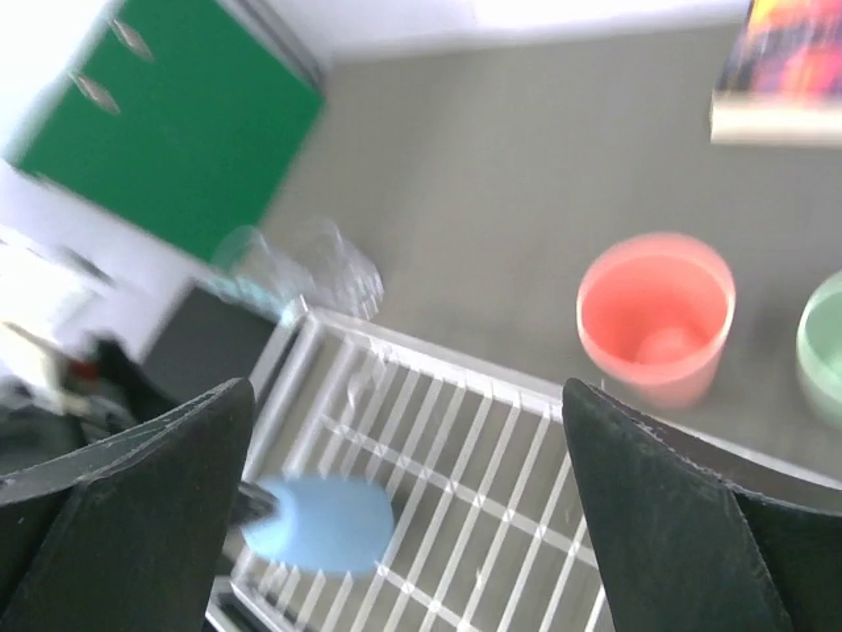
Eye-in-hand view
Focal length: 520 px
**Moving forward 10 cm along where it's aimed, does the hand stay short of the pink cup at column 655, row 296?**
yes

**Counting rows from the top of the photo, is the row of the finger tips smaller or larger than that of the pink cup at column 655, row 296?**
larger

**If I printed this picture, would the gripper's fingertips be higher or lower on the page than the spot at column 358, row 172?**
lower

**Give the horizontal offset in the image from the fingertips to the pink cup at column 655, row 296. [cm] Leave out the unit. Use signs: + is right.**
17.4

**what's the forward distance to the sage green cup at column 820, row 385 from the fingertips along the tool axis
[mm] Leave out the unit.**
78

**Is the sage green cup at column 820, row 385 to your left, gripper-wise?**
no

